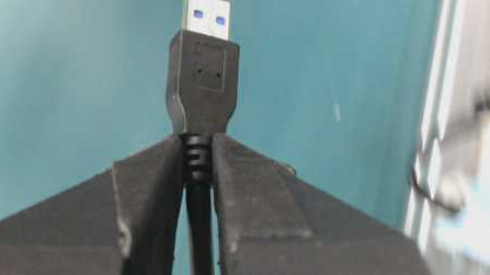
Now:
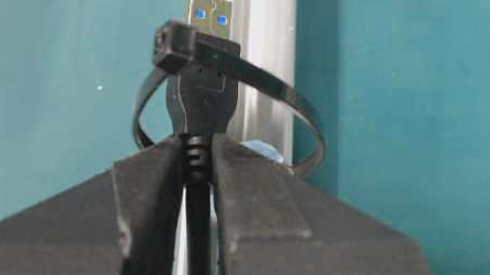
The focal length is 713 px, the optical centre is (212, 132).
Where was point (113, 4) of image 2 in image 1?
[358, 37]
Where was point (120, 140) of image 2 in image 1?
[354, 162]
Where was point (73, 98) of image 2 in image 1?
[316, 118]
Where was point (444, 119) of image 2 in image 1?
out of view
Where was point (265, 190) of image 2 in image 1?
on the gripper
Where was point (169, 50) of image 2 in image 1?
moved
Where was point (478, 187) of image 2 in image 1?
out of view
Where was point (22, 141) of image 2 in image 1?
[268, 151]
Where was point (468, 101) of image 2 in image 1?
out of view
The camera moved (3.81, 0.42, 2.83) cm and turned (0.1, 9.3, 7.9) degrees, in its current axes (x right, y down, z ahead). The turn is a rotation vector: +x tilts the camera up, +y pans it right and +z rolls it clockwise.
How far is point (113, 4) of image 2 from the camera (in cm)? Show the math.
In image 1: (358, 37)
Lens distortion: small
Without the rotation = (358, 37) rotated by (-0.1, -9.3, -7.9) degrees = (227, 29)
Shift in x = 227 - 113 = 114 px
Pixels from centre = 227 - 212 = 15 px
Depth = (focal length * move right - pixels from centre * move ahead) / shift = (713 * 3.81 - 15 * 2.83) / 114 = (2716.53 - 42.45) / 114 = 2674.08 / 114 = 23.5 cm
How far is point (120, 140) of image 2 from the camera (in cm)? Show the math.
In image 1: (354, 162)
Lens distortion: small
Without the rotation = (354, 162) rotated by (-0.1, -9.3, -7.9) degrees = (240, 151)
Shift in x = 240 - 120 = 120 px
Pixels from centre = 240 - 212 = 28 px
Depth = (focal length * move right - pixels from centre * move ahead) / shift = (713 * 3.81 - 28 * 2.83) / 120 = (2716.53 - 79.24) / 120 = 2637.29 / 120 = 22.0 cm
